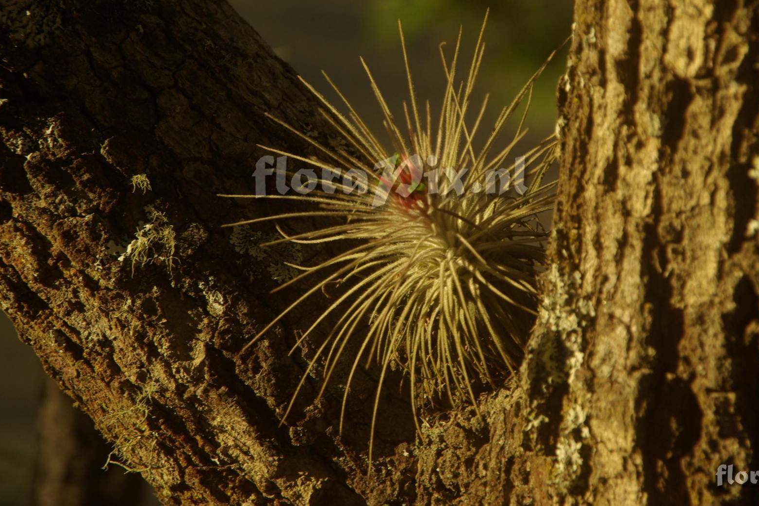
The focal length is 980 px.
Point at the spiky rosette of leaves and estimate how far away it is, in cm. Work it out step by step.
Pixel: (423, 240)
Edges: (369, 458), (458, 39)
Apparent size = √((458 − 369)² + (458 − 39)²) = 428 px
Physical size ≈ 14.0 cm
Distance from the camera = focal length × physical size ÷ apparent size = 980 × 14.0 ÷ 428 = 32.1 cm
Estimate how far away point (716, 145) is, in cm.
24.3
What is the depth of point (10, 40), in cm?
31.2
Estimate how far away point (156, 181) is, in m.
0.318
